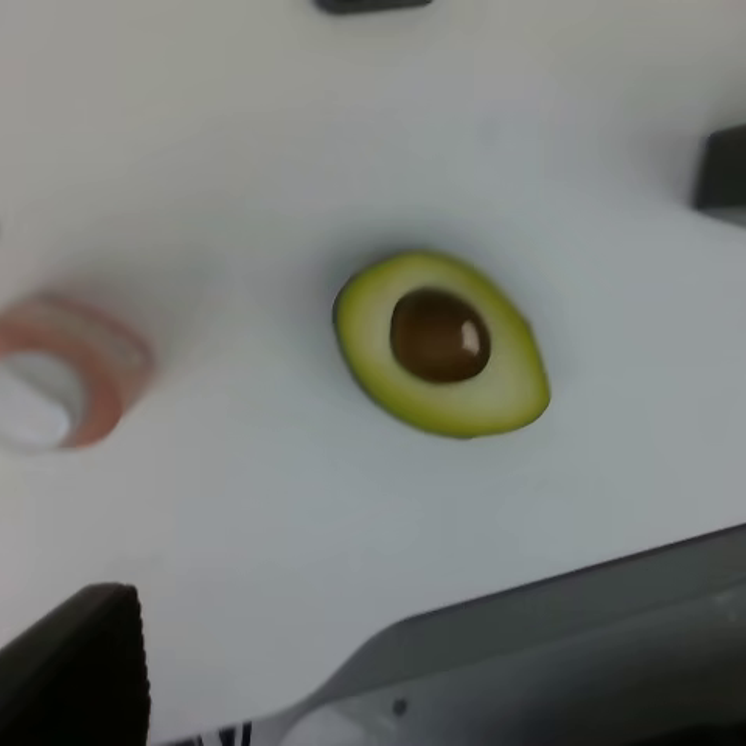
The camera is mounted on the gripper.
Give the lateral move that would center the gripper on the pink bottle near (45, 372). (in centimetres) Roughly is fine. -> 12 left
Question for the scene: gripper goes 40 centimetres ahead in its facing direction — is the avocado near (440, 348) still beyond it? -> nope
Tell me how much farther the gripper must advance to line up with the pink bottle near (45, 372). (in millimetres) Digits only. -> 164
